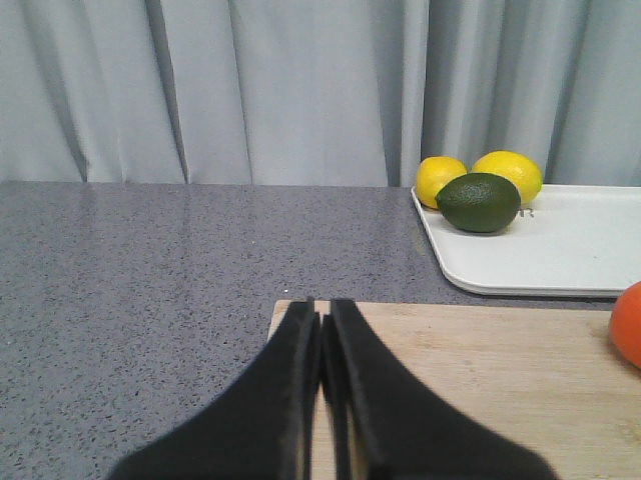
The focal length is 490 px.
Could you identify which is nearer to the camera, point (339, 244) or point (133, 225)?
point (339, 244)

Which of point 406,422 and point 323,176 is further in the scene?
point 323,176

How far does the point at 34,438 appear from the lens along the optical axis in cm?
28.7

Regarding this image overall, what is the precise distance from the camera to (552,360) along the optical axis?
1.087 feet

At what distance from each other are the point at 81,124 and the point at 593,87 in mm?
687

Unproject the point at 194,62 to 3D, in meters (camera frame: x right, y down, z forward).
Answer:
(-0.159, -0.195, 0.620)

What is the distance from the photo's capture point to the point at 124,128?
2.156 feet

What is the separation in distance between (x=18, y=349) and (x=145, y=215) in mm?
250

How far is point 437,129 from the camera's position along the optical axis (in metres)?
0.695

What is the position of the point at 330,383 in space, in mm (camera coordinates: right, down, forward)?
(2, 36, 105)

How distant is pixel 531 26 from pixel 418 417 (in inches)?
26.92

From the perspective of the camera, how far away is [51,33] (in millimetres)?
610

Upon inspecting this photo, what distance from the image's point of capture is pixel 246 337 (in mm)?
375

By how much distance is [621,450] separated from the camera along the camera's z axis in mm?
263

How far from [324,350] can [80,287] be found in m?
0.392

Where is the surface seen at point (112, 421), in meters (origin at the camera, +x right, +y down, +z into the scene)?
(-0.126, 0.123, 0.299)

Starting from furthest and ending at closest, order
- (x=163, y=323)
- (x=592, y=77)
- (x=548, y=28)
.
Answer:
(x=592, y=77)
(x=548, y=28)
(x=163, y=323)

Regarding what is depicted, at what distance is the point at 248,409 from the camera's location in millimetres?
71

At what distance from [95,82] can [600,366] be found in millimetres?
625

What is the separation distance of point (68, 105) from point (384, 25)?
1.382 feet

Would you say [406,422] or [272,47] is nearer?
[406,422]

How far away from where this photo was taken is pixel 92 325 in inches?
15.31

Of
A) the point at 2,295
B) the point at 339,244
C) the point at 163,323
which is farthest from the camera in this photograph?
the point at 339,244
